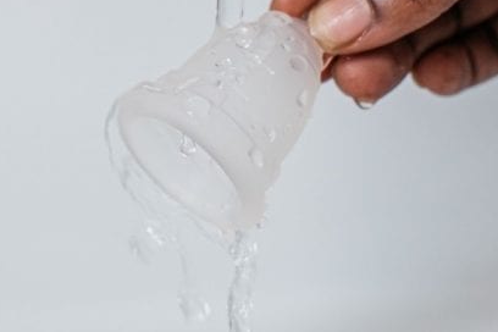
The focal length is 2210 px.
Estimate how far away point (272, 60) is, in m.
0.538
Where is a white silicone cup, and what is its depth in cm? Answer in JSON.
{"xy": [225, 120], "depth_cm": 51.3}
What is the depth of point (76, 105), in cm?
68.3
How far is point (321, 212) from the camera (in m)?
0.697
